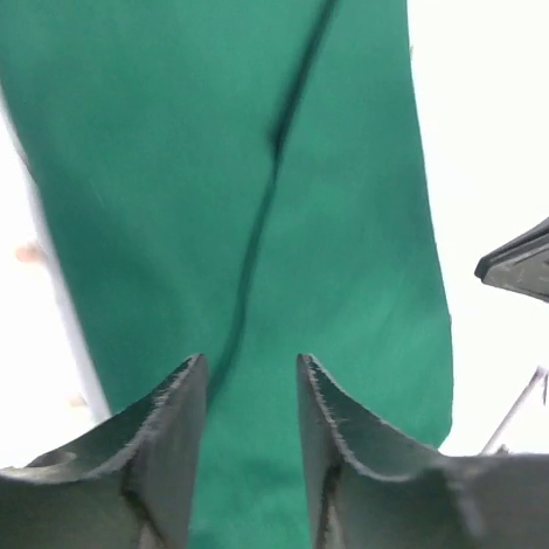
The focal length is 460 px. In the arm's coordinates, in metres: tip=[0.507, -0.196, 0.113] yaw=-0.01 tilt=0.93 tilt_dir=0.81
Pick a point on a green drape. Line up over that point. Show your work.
Green drape: at (224, 152)
Going straight down, the gripper lands at: (128, 306)
Offset right in the picture: about 0.064 m
Offset up in the picture: about 0.074 m
Picture right, in the arm's axes = (cos(yaw), sin(yaw)) = (cos(-0.01), sin(-0.01)) = (1.000, -0.010)
Picture up, in the arm's axes = (-sin(yaw), cos(yaw)) = (0.010, 1.000)
Move = offset right * picture right + offset up * picture up = 0.064 * (1.000, -0.010) + 0.074 * (0.010, 1.000) = (0.065, 0.073) m
Target = tip + move = (0.507, -0.196) + (0.065, 0.073) = (0.572, -0.123) m
Length of the move = sqrt(0.065^2 + 0.073^2) = 0.098 m
Already lined up (within 0.02 m)? 0.098 >= 0.02, so no
